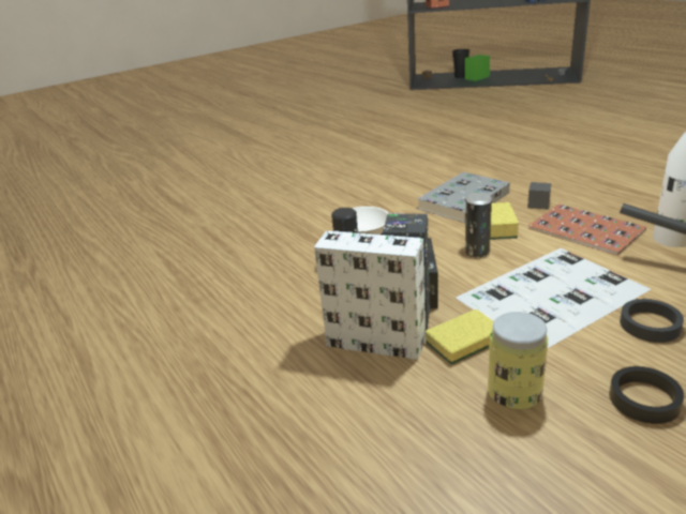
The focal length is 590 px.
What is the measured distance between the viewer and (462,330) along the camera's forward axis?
1.012 metres

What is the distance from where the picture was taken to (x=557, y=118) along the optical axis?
2.021 metres

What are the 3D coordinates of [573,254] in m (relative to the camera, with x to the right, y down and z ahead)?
(0.486, -0.006, 1.246)

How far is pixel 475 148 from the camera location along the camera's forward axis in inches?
72.47

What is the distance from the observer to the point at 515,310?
1094mm

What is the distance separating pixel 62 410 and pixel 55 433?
0.050 metres

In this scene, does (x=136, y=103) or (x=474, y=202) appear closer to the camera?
(x=474, y=202)

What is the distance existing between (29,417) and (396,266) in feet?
2.100

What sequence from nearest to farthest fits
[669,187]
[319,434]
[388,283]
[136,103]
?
[319,434], [388,283], [669,187], [136,103]

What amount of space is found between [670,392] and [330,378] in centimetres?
51.3

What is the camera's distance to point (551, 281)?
1.166 meters

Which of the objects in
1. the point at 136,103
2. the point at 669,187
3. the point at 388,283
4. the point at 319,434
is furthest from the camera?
the point at 136,103

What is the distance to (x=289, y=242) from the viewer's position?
1.405 meters

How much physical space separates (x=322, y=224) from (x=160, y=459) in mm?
753

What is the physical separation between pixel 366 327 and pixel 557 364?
0.316 meters

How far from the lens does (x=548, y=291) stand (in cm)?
113.5

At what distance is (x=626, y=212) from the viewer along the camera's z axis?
3.768 feet

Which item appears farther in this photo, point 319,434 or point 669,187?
point 669,187

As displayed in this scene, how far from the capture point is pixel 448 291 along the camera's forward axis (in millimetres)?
1166

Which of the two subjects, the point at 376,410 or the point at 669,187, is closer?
the point at 376,410

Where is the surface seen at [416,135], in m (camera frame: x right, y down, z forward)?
(0.247, -0.410, 1.995)

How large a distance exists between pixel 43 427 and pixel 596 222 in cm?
117.5

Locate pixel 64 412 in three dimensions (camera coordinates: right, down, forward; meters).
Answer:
(-0.451, 0.253, 0.960)
